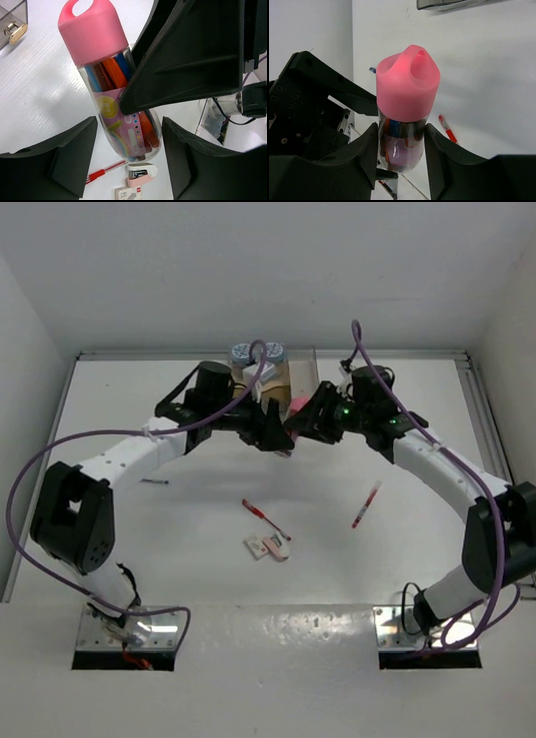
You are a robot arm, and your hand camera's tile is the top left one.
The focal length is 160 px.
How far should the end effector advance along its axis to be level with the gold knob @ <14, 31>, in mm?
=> About 160 millimetres, forward only.
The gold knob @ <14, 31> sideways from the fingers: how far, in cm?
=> It's 17.6 centimetres left.
